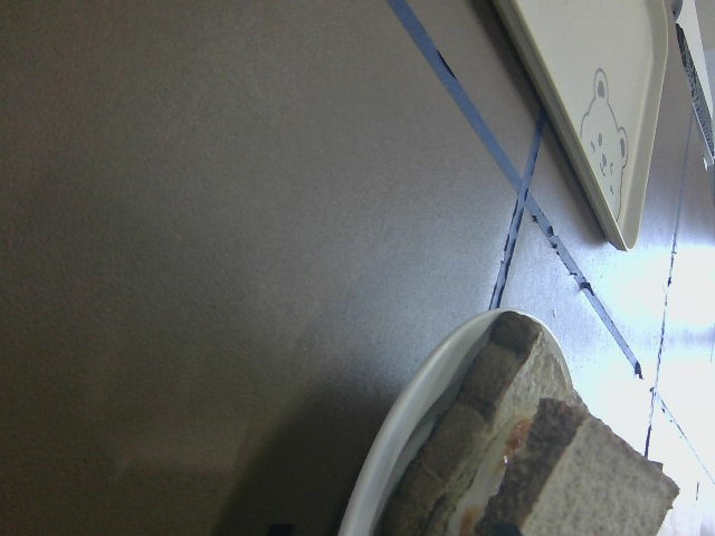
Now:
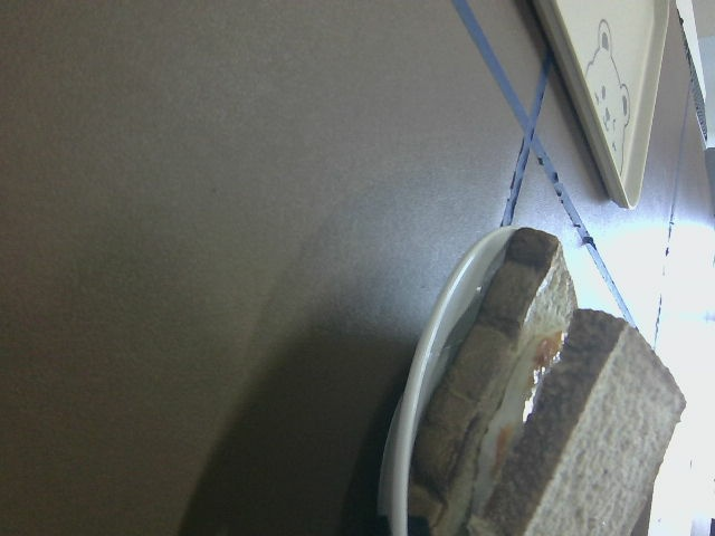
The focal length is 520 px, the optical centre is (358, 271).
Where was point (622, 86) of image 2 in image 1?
[620, 129]
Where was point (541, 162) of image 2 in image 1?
[535, 219]
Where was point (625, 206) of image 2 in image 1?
[622, 249]
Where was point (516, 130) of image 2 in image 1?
[510, 193]
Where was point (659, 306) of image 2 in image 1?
[661, 337]
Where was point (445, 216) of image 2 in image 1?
[438, 289]
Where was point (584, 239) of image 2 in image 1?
[581, 285]
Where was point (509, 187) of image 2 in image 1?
[503, 249]
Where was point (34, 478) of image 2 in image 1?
out of view
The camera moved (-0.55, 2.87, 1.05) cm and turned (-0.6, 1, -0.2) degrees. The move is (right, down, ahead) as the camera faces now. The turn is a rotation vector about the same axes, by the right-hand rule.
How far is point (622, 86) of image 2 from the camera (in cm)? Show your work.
Same point in image 1: (620, 129)
Lens distortion: small
Without the rotation = (620, 129) rotated by (0.6, -1, 0.2) degrees = (610, 125)
Parallax in y = 125 - 86 = 39 px
Pixels from centre = 125 - 271 = -146 px
Depth = (focal length · move down - pixels from centre · move ahead) / parallax = (520 · 2.87 - (-146) · 1.05) / 39 = (1492.4 - (-153.3)) / 39 = 1645.7 / 39 = 42.2 cm
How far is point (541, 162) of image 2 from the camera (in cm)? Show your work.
Same point in image 1: (535, 219)
Lens distortion: small
Without the rotation = (535, 219) rotated by (0.6, -1, 0.2) degrees = (525, 214)
Parallax in y = 214 - 162 = 52 px
Pixels from centre = 214 - 271 = -57 px
Depth = (focal length · move down - pixels from centre · move ahead) / parallax = (520 · 2.87 - (-57) · 1.05) / 52 = (1492.4 - (-59.85)) / 52 = 1552.25 / 52 = 29.9 cm
